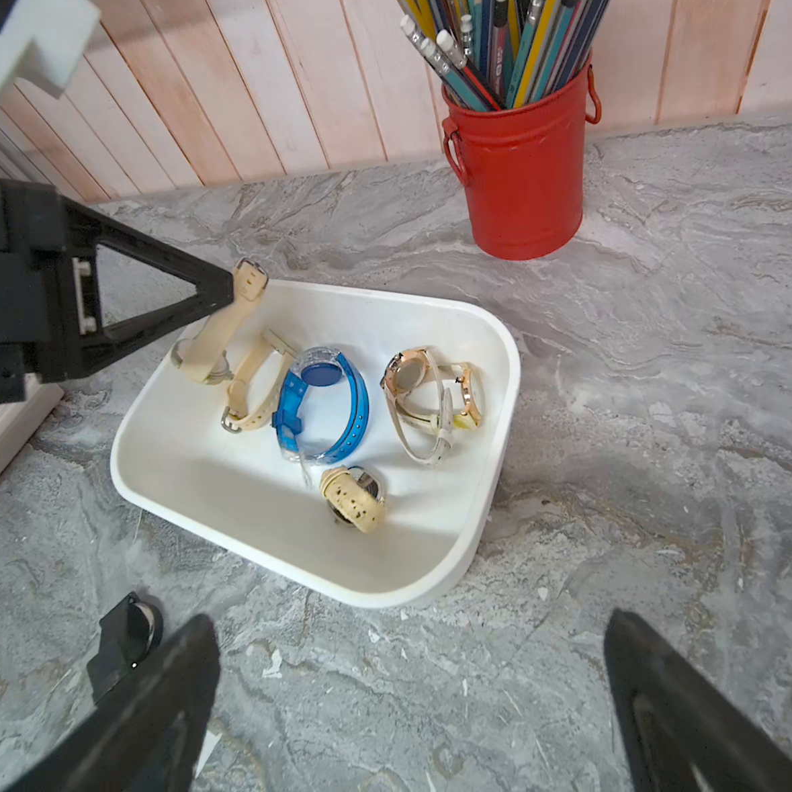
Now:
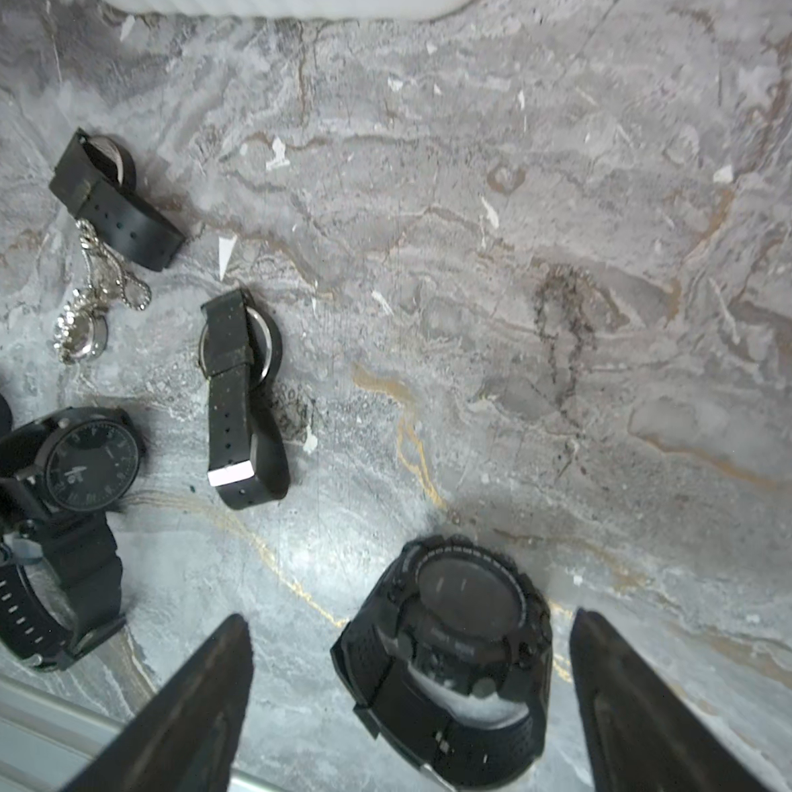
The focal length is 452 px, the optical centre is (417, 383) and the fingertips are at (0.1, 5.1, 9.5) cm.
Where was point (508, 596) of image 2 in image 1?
out of view
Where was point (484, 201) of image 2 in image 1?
[428, 777]
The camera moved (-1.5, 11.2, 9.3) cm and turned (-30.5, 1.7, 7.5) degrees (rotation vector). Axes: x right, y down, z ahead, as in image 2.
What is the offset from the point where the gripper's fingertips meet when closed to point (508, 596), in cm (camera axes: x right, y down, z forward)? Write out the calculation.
Match in image 1: out of view, so can't triangulate
Depth ≈ 15.5 cm
Right of the camera ≈ 3.2 cm
Down from the camera ≈ 6.8 cm
From the fingertips = (right, down, depth) - fingertips = (3.2, 6.8, 15.5) - (0.1, 5.1, 9.5) = (3.1, 1.7, 6.0) cm
Would the fingertips close on that exact spot? no
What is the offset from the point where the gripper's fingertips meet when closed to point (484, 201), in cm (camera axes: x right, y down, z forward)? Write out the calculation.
Match in image 1: (428, 777)
Lens distortion: small, but non-square pixels can throw off triangulation
Depth ≈ 18.7 cm
Right of the camera ≈ 2.8 cm
Down from the camera ≈ -7.1 cm
From the fingertips = (right, down, depth) - fingertips = (2.8, -7.1, 18.7) - (0.1, 5.1, 9.5) = (2.7, -12.2, 9.2) cm
Would the fingertips close on that exact spot? no
